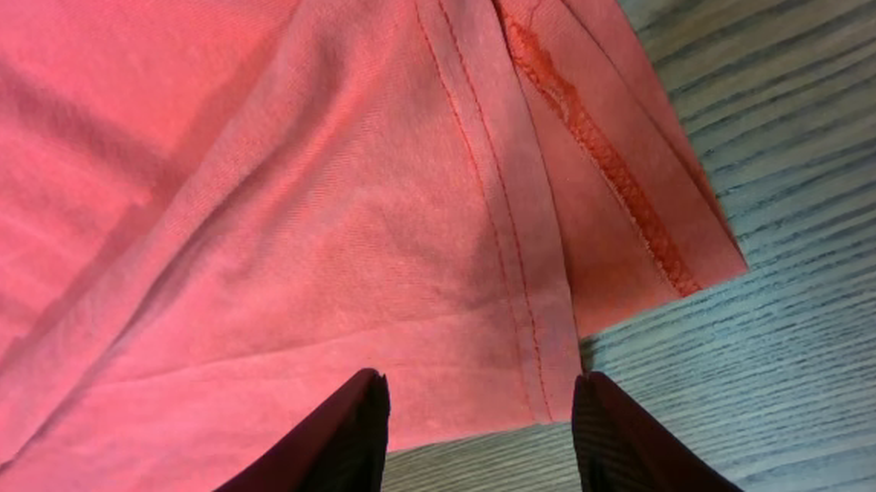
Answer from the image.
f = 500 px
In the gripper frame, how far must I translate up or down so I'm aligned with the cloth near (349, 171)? It's 0.8 inches up.
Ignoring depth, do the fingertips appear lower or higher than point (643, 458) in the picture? The fingertips are higher in the picture.
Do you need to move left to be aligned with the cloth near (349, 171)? yes
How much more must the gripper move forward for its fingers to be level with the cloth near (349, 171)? 2.8 inches or so.
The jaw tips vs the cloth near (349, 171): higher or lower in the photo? In the photo, the jaw tips appear lower than the cloth near (349, 171).
